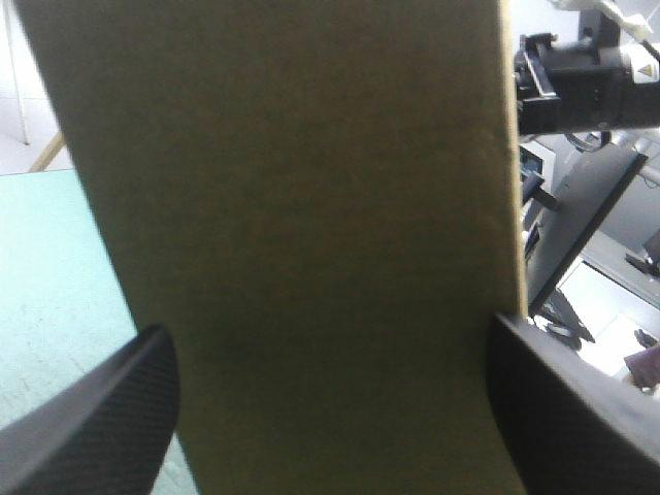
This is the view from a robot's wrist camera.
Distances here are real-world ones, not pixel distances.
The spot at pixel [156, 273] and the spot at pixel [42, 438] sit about 52mm from each other.
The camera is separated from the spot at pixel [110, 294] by 565mm.
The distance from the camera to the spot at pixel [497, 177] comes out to 108mm.
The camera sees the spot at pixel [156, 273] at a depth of 121mm.
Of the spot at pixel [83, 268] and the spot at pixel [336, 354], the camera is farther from the spot at pixel [83, 268].
